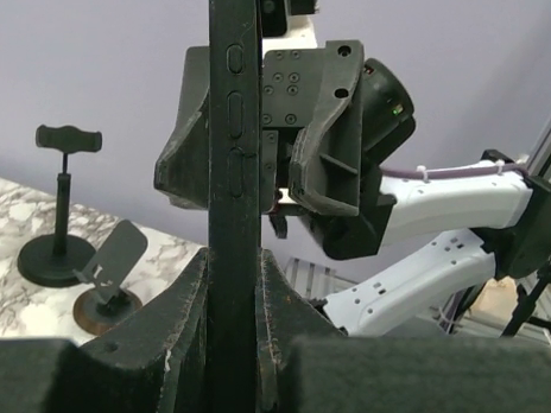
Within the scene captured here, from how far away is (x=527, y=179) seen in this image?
1.589 feet

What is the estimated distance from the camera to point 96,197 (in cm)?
85.6

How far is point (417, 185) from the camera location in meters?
0.44

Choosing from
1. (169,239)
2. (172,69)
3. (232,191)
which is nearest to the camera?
(232,191)

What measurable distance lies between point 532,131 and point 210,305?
720 millimetres

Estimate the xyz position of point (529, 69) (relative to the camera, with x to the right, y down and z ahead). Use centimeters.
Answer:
(35.5, -19.2, 65.7)

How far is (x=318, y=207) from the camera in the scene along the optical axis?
0.723 feet

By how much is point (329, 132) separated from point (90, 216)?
0.66m

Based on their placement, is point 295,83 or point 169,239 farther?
point 169,239

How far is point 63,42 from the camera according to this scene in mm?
730

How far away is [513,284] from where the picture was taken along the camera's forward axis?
2.849ft

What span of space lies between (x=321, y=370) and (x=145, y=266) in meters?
0.74

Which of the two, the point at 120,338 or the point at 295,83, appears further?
the point at 295,83

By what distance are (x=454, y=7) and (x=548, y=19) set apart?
12.2 cm

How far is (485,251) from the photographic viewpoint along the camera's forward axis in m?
0.52

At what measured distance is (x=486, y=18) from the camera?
635 millimetres

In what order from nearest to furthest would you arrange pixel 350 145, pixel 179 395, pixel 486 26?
pixel 179 395, pixel 350 145, pixel 486 26

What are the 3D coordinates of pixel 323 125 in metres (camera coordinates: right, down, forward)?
(0.023, -0.040, 0.227)

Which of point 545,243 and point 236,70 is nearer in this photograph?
point 236,70

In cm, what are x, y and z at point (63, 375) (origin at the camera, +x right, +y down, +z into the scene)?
(-1.8, 1.4, 3.8)

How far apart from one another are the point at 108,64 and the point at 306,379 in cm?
79.2

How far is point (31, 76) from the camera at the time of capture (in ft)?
2.51

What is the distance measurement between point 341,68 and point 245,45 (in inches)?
6.14
